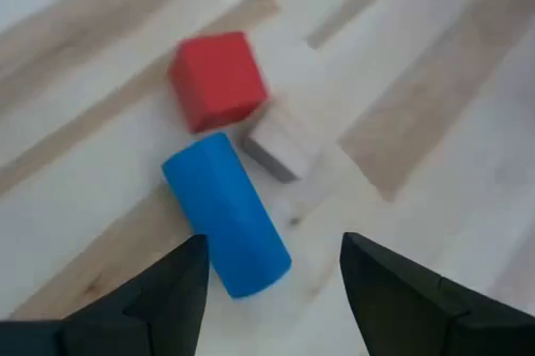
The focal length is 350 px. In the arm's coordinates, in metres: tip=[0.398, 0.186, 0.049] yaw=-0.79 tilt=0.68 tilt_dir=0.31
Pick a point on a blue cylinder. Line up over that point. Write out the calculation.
Blue cylinder: pixel (225, 213)
Going straight down, the gripper lands at: (249, 254)
Offset right in the image ≈ -0.010 m
Offset up in the image ≈ 0.016 m
Image right, in the arm's axes = (cos(yaw), sin(yaw)) = (cos(-0.79), sin(-0.79)) = (0.704, -0.710)
Image up, in the arm's axes = (-sin(yaw), cos(yaw)) = (0.710, 0.704)
Move = offset right × image right + offset up × image up = -0.010 × (0.704, -0.710) + 0.016 × (0.710, 0.704) = (0.004, 0.018) m
Target = tip + move = (0.398, 0.186) + (0.004, 0.018) = (0.402, 0.204) m
Length of the move = √(0.004² + 0.018²) = 0.018 m
Lined up before the move (within 0.02 m)? 0.018 < 0.02, so yes
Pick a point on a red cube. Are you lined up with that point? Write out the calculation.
Red cube: pixel (216, 77)
Going straight down, the gripper lands at: (249, 254)
Offset right in the image ≈ -0.016 m
Offset up in the image ≈ 0.068 m
Image right, in the arm's axes = (cos(yaw), sin(yaw)) = (cos(-0.79), sin(-0.79)) = (0.704, -0.710)
Image up, in the arm's axes = (-sin(yaw), cos(yaw)) = (0.710, 0.704)
Move = offset right × image right + offset up × image up = -0.016 × (0.704, -0.710) + 0.068 × (0.710, 0.704) = (0.037, 0.059) m
Target = tip + move = (0.398, 0.186) + (0.037, 0.059) = (0.435, 0.245) m
Length of the move = √(0.037² + 0.059²) = 0.070 m
Lined up (within 0.02 m)? 0.070 ≥ 0.02, so no
